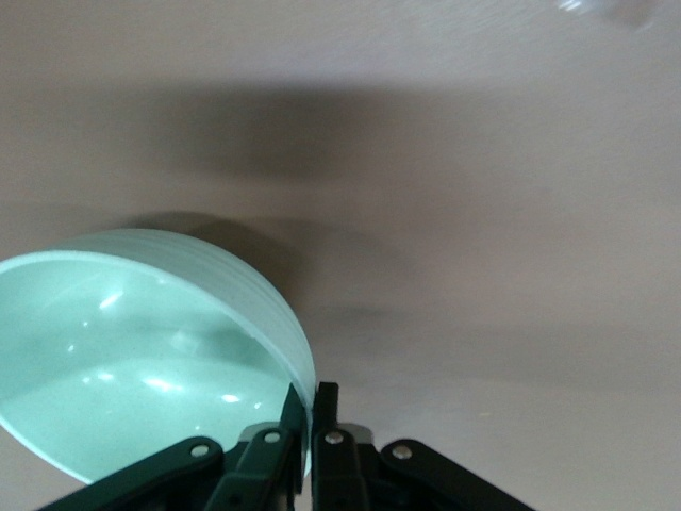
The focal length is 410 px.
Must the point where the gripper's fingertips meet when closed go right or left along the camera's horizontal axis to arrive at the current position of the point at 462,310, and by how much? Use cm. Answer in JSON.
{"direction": "right", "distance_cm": 6.5}

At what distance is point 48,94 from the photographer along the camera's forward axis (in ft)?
0.536

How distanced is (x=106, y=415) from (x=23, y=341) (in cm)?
4.8

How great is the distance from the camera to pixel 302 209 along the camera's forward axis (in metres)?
0.174

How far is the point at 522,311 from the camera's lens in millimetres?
186

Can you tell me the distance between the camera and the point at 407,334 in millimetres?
198

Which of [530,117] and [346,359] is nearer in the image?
[530,117]

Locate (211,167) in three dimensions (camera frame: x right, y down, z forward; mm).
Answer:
(-55, -37, 170)

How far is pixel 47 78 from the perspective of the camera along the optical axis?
16.1 cm

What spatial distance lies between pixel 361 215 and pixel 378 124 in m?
0.038

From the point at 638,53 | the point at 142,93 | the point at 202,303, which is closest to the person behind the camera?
the point at 638,53

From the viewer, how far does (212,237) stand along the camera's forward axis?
0.606ft

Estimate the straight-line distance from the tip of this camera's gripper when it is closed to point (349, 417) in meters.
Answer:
0.071

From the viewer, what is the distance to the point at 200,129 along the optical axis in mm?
163

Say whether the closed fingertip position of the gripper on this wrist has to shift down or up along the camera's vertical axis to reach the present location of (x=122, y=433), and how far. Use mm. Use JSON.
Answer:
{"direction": "down", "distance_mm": 19}

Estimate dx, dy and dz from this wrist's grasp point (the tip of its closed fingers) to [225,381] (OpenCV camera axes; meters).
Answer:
(-0.046, 0.000, 0.033)

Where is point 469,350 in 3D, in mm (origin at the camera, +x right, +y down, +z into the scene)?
(61, 45, 198)

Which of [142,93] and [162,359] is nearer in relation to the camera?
[142,93]

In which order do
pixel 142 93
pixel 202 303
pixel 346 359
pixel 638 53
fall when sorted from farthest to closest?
pixel 346 359 → pixel 202 303 → pixel 142 93 → pixel 638 53

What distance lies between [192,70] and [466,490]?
16.2cm

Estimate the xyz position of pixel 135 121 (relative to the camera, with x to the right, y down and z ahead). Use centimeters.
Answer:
(-8.4, -5.5, 16.5)

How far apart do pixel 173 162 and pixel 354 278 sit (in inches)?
3.61

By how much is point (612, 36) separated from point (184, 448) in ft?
0.601

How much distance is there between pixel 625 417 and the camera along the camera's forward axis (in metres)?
0.207

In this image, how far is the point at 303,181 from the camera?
169 mm

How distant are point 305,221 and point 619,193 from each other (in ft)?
0.409

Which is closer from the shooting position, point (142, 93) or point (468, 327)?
point (142, 93)
